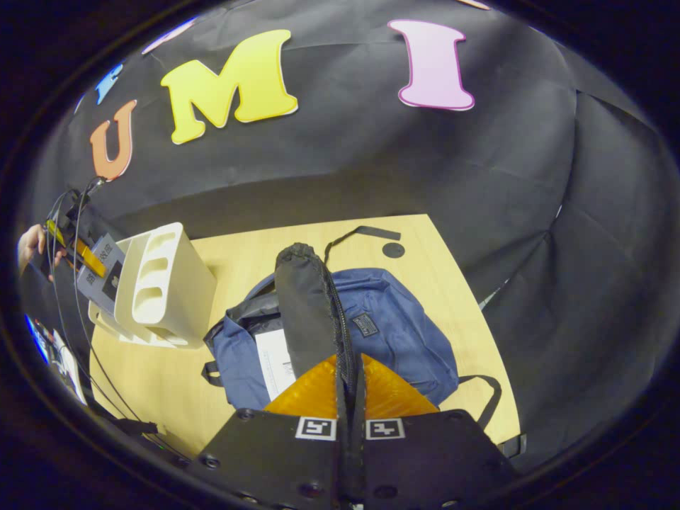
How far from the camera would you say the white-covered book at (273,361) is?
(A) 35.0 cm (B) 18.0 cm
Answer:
A
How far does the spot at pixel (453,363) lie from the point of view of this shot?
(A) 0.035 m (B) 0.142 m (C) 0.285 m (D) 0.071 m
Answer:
C
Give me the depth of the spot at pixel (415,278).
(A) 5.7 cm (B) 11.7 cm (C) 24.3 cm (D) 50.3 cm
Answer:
D
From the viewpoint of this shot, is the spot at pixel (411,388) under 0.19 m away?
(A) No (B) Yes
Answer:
B
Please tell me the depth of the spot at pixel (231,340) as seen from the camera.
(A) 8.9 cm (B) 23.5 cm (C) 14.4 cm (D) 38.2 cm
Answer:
D
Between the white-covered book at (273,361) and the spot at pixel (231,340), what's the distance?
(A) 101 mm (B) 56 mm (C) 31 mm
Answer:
A
